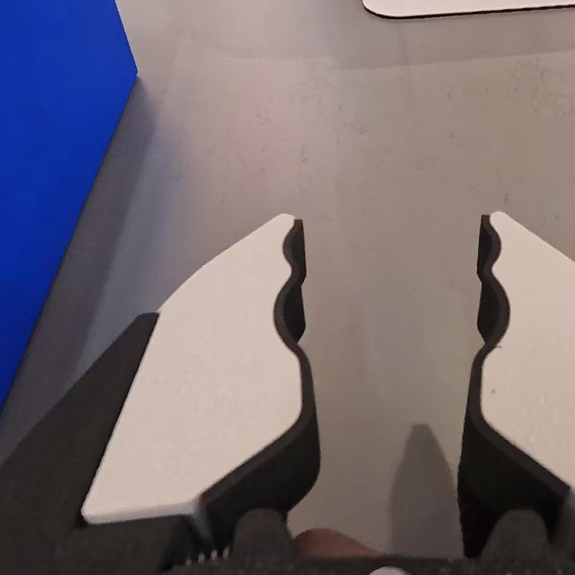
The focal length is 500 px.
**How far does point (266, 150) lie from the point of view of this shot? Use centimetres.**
29.0

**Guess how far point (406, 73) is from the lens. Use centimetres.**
31.7

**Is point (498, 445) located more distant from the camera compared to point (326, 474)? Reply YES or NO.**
NO.

